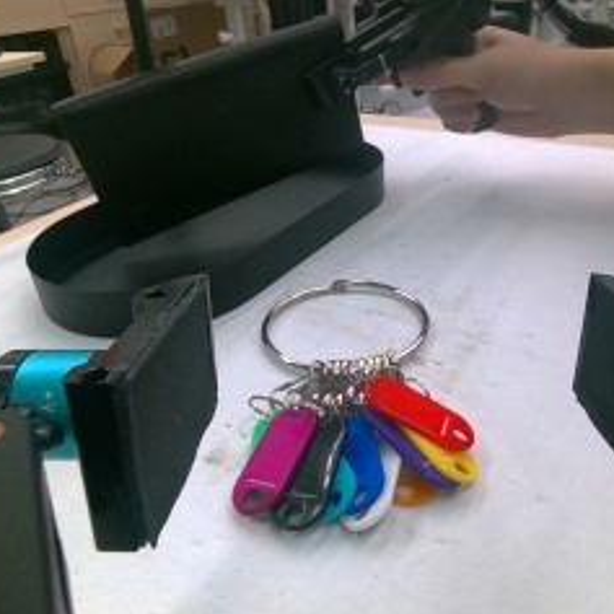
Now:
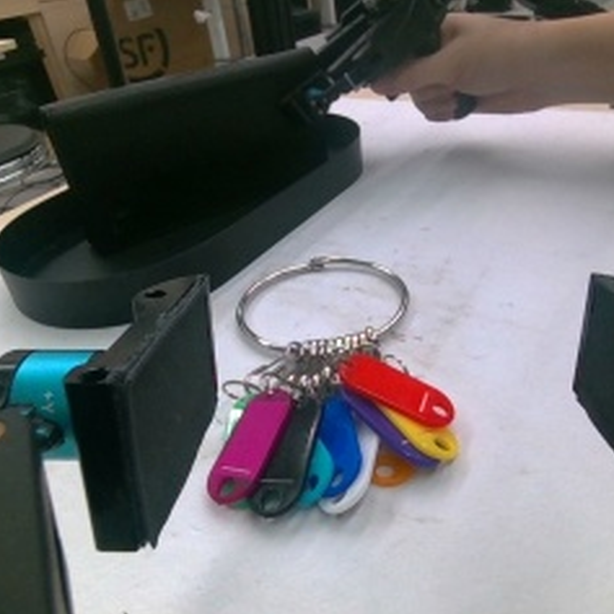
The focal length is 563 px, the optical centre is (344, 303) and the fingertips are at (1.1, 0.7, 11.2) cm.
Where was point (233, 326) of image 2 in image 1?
[257, 342]
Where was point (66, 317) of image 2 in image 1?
[93, 325]
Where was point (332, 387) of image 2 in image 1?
[356, 407]
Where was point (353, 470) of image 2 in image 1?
[376, 488]
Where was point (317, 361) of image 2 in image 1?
[340, 381]
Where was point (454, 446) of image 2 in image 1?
[474, 471]
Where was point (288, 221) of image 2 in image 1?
[311, 242]
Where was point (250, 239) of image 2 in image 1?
[272, 258]
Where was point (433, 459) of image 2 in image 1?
[454, 482]
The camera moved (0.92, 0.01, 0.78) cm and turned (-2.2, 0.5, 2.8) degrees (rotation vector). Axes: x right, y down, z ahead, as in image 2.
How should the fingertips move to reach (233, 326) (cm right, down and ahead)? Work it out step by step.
In image 1: (257, 342)
Lens distortion: small
Corrected for the turn = (257, 342) rotated by (2.2, -0.5, -2.8) degrees = (254, 325)
Parallax in x = 254 - 233 = 21 px
Pixels from centre = 254 - 344 = -90 px
Depth = (focal length · move right - pixels from centre · move ahead) / parallax = (563 · 0.92 - (-90) · 0.78) / 21 = (517.96 - (-70.2)) / 21 = 588.16 / 21 = 28.0 cm
Right of the camera = (x - centre x) · depth / focal length = (233 - 344) · 28.0 / 563 = -5.5 cm
Down from the camera = (y - centre y) · depth / focal length = (326 - 303) · 28.0 / 563 = 1.1 cm
From the fingertips = (right, down, depth) - fingertips = (-5.5, 1.1, 28.0) - (1.1, 0.7, 11.2) = (-6.6, 0.4, 16.8) cm
Between the fingers? no
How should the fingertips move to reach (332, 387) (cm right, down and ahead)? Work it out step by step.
In image 1: (356, 407)
Lens distortion: small
Corrected for the turn = (356, 407) rotated by (2.2, -0.5, -2.8) degrees = (356, 384)
Parallax in x = 356 - 332 = 24 px
Pixels from centre = 356 - 344 = 12 px
Depth = (focal length · move right - pixels from centre · move ahead) / parallax = (563 · 0.92 - 12 · 0.78) / 24 = (517.96 - 9.36) / 24 = 508.6 / 24 = 21.2 cm
Right of the camera = (x - centre x) · depth / focal length = (332 - 344) · 21.2 / 563 = -0.5 cm
Down from the camera = (y - centre y) · depth / focal length = (387 - 303) · 21.2 / 563 = 3.2 cm
From the fingertips = (right, down, depth) - fingertips = (-0.5, 3.2, 21.2) - (1.1, 0.7, 11.2) = (-1.6, 2.5, 10.0) cm
Between the fingers? no
